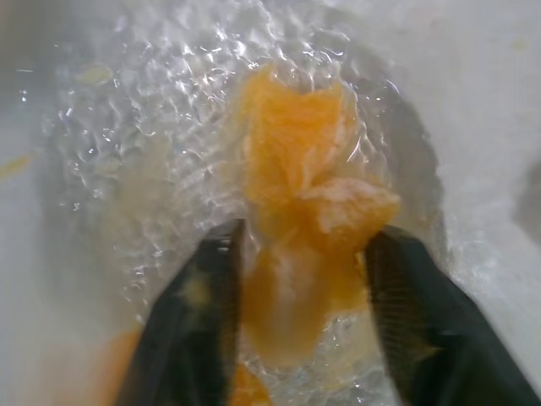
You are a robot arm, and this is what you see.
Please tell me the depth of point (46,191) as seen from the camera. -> Approximately 0.117 meters.
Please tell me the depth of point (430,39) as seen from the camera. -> Approximately 0.102 meters.
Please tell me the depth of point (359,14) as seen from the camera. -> Approximately 0.103 meters.
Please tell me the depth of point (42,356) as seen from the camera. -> Approximately 0.120 meters.
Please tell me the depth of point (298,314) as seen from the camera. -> Approximately 0.096 meters.
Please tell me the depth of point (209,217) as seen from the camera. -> Approximately 0.112 meters.
